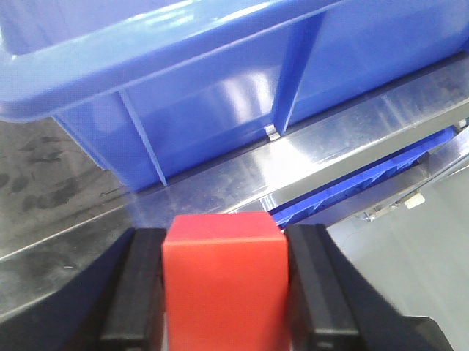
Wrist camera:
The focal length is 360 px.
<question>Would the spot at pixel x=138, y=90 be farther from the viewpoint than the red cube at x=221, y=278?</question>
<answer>yes</answer>
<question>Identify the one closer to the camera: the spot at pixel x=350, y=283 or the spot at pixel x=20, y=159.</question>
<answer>spot at pixel x=350, y=283</answer>
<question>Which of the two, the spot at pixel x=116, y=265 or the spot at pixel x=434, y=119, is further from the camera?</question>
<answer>spot at pixel x=434, y=119</answer>
